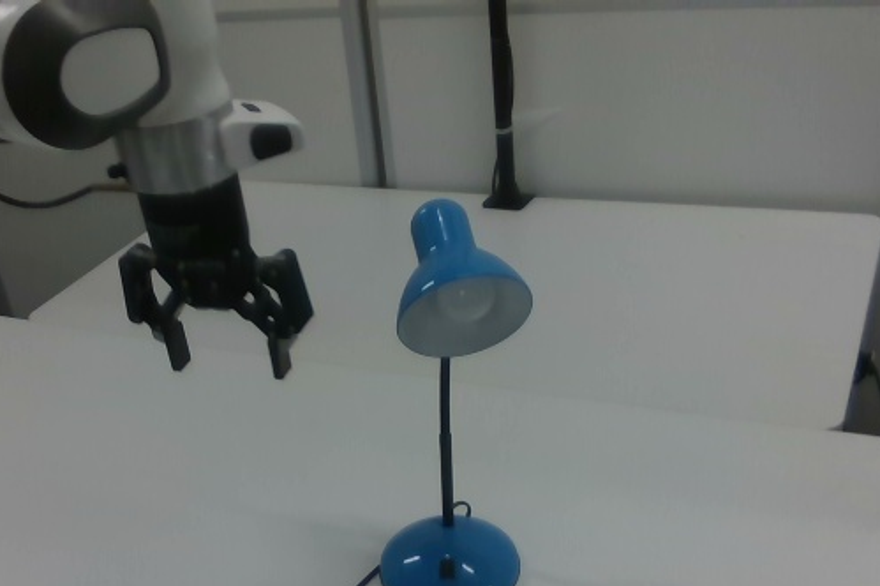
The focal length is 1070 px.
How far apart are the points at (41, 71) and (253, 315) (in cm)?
24.9
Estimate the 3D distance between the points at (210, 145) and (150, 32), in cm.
9.4
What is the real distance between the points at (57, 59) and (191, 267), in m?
0.218
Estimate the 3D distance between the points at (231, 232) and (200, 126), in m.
0.084
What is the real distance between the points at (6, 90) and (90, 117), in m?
0.050
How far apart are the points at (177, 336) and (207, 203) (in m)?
0.147
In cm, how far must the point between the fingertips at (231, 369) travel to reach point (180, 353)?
4.5
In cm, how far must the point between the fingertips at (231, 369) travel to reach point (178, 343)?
4.8
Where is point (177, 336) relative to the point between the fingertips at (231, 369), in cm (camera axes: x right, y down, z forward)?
-4.4, -2.7, -0.2
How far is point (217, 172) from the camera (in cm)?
74.1
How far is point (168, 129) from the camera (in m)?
0.712
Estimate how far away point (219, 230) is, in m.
0.767
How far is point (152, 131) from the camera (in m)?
0.713
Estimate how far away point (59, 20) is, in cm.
61.8
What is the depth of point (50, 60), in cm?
61.6
